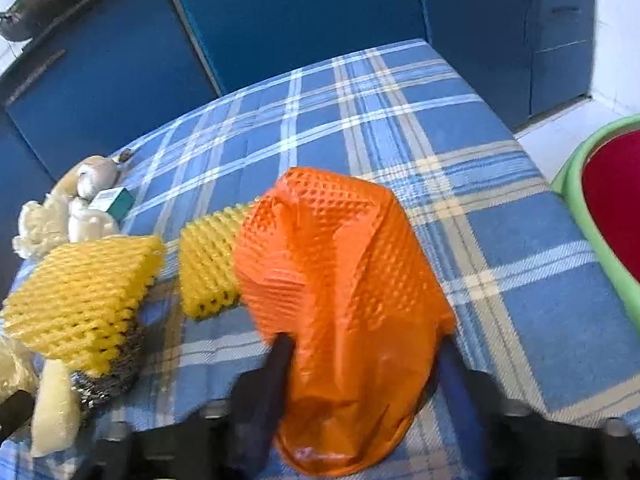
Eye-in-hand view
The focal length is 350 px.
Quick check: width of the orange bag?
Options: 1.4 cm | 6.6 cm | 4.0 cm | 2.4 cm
6.6 cm
